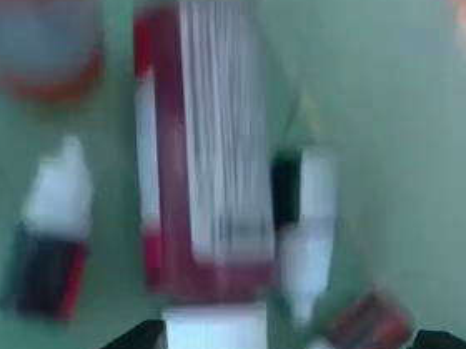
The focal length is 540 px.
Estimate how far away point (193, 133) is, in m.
0.131
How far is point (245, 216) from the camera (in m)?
0.134
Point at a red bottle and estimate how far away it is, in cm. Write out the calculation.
Pixel: (197, 49)
Edge pixels: (144, 229), (271, 222)
Apparent size = √((271 − 144)² + (229 − 222)²) = 127 px
Actual size ≈ 3.3 cm
Depth = focal length × actual size / apparent size = 540 × 3.3 / 127 = 14.0 cm
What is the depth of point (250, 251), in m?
0.135
